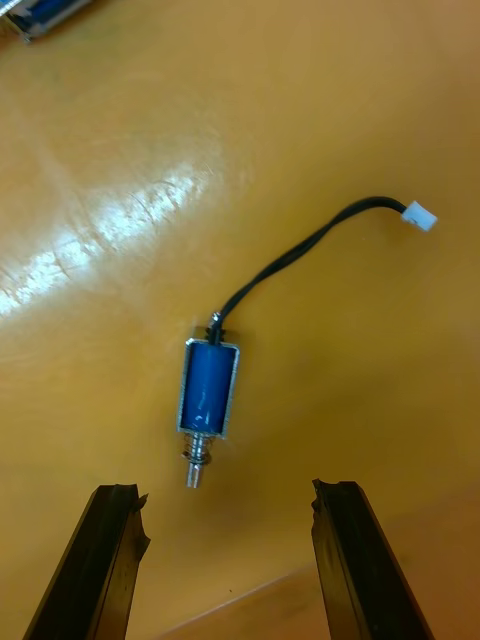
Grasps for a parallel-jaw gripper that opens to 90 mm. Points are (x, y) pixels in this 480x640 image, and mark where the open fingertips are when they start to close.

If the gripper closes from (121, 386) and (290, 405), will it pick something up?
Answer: Yes

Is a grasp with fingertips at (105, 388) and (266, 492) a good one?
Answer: No

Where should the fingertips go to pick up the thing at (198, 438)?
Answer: [[144, 395], [264, 413]]

